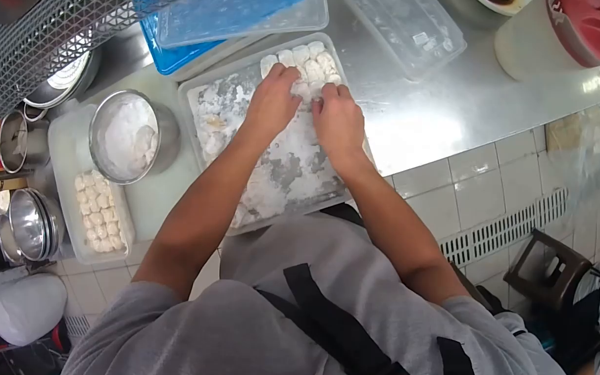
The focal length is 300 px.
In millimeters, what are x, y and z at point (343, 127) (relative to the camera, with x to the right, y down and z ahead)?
(65, -89, 439)

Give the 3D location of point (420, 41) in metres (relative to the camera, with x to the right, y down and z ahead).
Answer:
(0.242, -0.283, 0.511)

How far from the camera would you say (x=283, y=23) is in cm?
43.7

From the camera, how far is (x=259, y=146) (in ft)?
1.395

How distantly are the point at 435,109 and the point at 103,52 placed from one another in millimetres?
715

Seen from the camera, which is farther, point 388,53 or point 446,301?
point 388,53

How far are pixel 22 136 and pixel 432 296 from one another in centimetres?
95.0

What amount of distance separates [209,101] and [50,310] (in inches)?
75.22

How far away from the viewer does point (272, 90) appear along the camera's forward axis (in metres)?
0.434

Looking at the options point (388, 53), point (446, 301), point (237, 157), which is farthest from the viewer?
point (388, 53)

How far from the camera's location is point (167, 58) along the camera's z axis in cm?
46.2

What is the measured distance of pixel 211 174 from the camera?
40.0 cm

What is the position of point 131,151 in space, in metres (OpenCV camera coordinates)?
(-0.314, -0.065, 0.500)

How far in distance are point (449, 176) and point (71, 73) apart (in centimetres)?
152.5

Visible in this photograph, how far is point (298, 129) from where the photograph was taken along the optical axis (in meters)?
0.538

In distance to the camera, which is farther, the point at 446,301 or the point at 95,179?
the point at 95,179

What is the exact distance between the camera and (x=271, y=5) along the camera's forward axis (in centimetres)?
43.3

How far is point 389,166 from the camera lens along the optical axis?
0.543 meters

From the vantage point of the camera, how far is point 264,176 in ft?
1.808

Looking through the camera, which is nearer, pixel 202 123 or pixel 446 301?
pixel 446 301

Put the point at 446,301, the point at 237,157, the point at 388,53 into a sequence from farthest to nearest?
1. the point at 388,53
2. the point at 237,157
3. the point at 446,301

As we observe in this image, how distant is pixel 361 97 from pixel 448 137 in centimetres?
19.6

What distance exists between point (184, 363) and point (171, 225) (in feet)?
0.718
